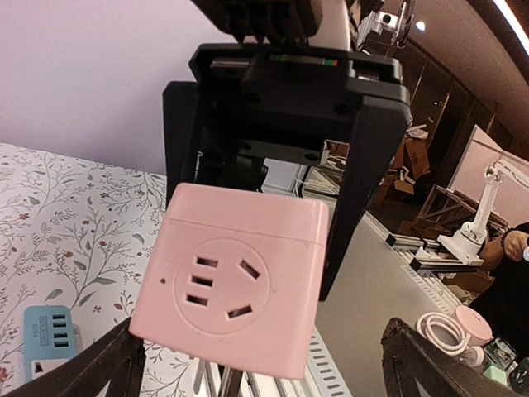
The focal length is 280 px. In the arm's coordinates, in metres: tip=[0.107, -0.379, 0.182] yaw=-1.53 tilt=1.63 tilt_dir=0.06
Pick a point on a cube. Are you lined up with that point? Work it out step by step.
Cube: at (233, 289)
Spot straight below the gripper: (263, 340)
Error right in the picture ≈ -0.016 m
Error up in the picture ≈ -0.001 m
Picture right, in the arm's axes = (cos(yaw), sin(yaw)) = (cos(-1.53), sin(-1.53)) = (0.041, -0.999)
Picture up, in the arm's axes = (-sin(yaw), cos(yaw)) = (0.999, 0.041)
Move = error right * picture right + error up * picture up = -0.016 * (0.041, -0.999) + (-0.001) * (0.999, 0.041) = (-0.002, 0.016) m
Target = tip + move = (0.107, -0.379) + (-0.002, 0.016) = (0.105, -0.363) m
Length of the move = sqrt((-0.002)^2 + 0.016^2) = 0.016 m
Lined up (within 0.02 m)? 0.016 < 0.02, so yes
